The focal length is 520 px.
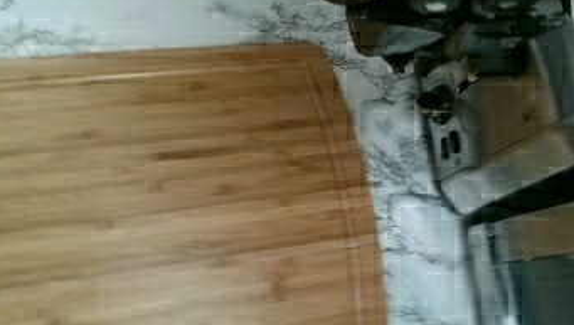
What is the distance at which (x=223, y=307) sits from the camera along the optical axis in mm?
355

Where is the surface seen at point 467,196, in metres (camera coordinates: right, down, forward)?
(0.128, 0.024, 0.362)

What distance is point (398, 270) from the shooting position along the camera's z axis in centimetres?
39.7

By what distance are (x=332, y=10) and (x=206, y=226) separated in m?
0.22

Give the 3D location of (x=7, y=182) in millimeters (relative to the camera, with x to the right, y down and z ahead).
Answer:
(-184, 13, 357)

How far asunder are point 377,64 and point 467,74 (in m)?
0.16

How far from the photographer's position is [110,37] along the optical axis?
41.4cm

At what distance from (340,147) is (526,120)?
0.15 meters

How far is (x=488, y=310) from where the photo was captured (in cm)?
36.1

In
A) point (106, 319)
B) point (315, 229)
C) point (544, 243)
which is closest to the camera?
point (544, 243)

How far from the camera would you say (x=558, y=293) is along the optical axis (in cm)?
36.3

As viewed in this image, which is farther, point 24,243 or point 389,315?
point 389,315

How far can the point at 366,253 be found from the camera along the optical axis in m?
0.38

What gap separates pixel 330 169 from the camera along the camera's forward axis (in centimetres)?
39.1

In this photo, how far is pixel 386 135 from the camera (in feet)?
1.39

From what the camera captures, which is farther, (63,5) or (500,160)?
(63,5)

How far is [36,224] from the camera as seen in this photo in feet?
1.16

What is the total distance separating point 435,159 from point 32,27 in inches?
12.99

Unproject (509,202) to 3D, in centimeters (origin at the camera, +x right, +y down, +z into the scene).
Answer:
(14.6, 2.7, 33.3)

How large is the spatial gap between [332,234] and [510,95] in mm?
157

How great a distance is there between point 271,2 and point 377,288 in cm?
25.0

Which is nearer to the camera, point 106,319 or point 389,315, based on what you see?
point 106,319

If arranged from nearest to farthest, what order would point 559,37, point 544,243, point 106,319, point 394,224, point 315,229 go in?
point 559,37 → point 544,243 → point 106,319 → point 315,229 → point 394,224
